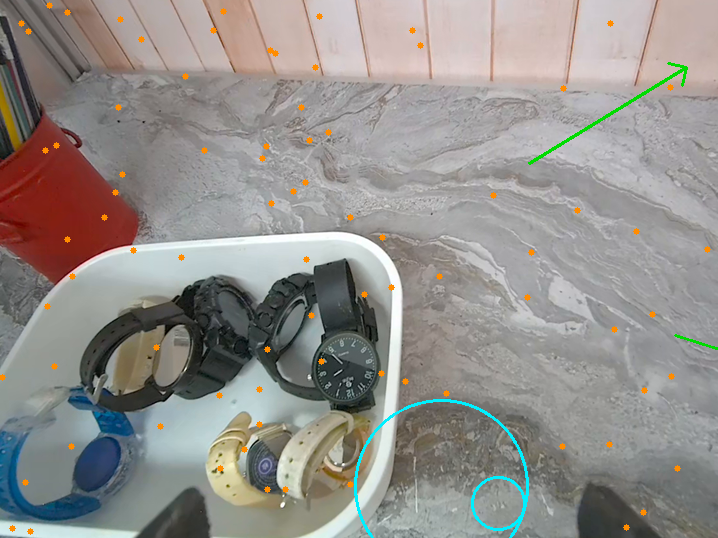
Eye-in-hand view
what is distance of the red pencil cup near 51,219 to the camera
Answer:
14.6 inches.
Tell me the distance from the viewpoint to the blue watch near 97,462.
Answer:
11.3 inches.
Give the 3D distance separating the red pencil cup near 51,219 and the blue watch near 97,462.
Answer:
7.5 inches.
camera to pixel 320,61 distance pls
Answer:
20.8 inches.
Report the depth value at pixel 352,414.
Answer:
10.1 inches.
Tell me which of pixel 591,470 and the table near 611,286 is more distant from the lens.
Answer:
The table near 611,286.
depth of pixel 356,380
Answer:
10.2 inches.
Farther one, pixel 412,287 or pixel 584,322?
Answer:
Pixel 412,287.
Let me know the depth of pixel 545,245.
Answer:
12.4 inches.
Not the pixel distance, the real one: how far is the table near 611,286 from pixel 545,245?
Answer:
2.1 inches.
